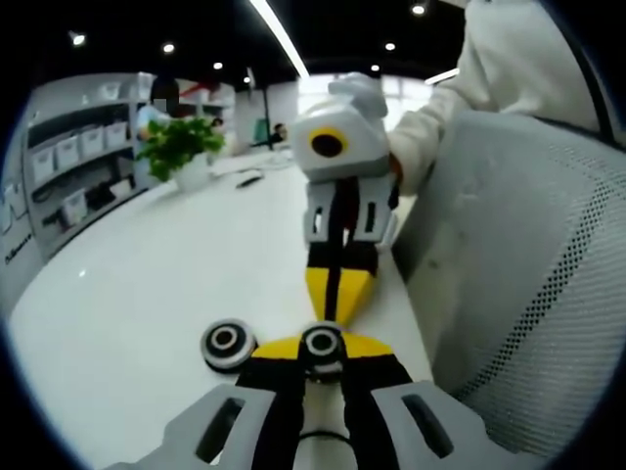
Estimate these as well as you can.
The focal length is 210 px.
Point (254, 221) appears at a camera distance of 0.34 m.
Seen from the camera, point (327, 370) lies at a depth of 0.10 m.
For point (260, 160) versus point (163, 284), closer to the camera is point (163, 284).
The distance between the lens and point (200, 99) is 2.40 m.
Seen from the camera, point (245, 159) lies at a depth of 1.32 m.
